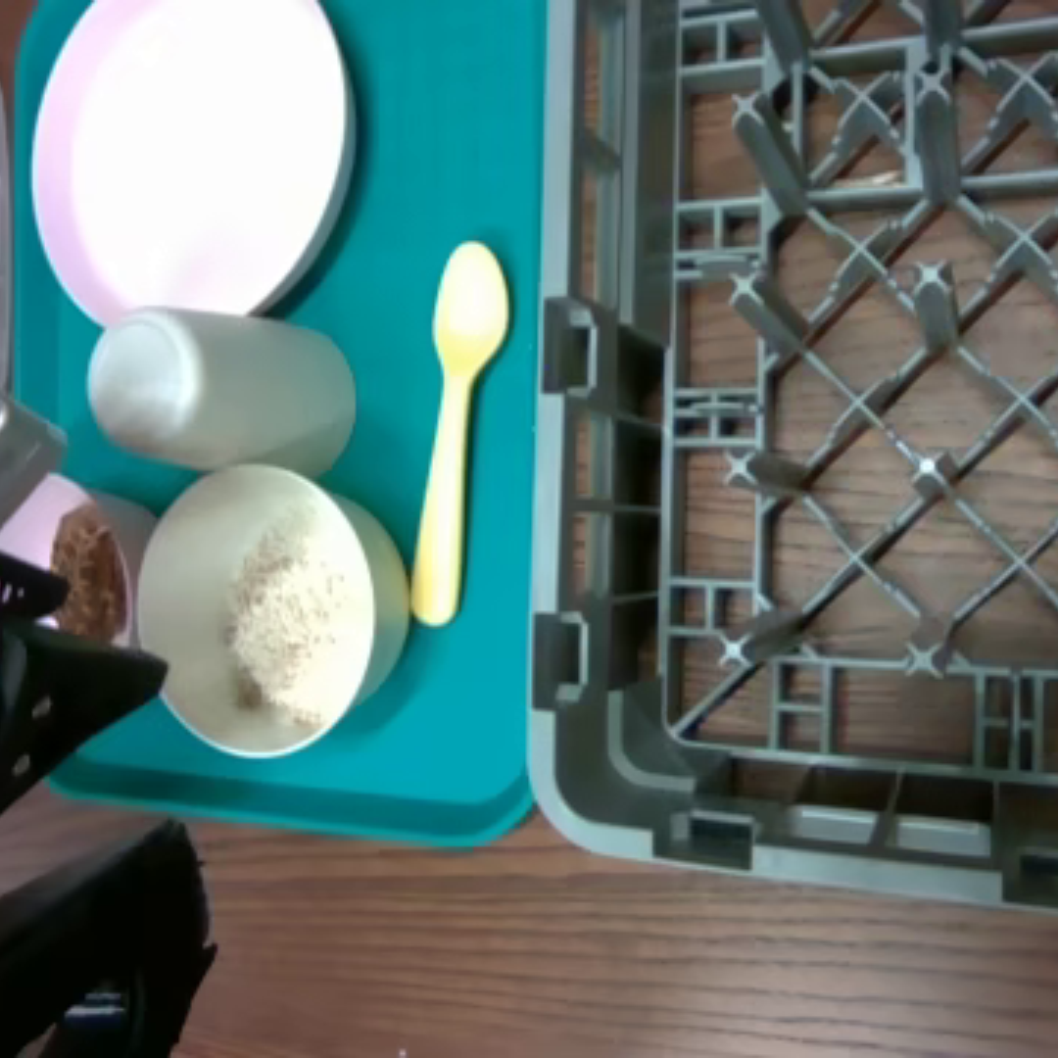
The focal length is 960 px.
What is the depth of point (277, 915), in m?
0.44
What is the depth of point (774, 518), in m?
0.36
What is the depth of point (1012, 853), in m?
0.26
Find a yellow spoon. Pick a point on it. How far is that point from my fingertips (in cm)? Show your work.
Where the fingertips would meet: pixel (650, 874), depth ≈ 9.5 cm
Yellow spoon: pixel (474, 304), depth ≈ 39.7 cm
Forward = object depth − fingertip depth = 39.7 − 9.5 = 30.2 cm
Right of the fingertips ≈ -7.4 cm
Down from the fingertips ≈ -12.6 cm
Distance = √(forward² + right² + down²) = √(30.2² + (-7.4)² + (-12.6)²) = 33.5 cm
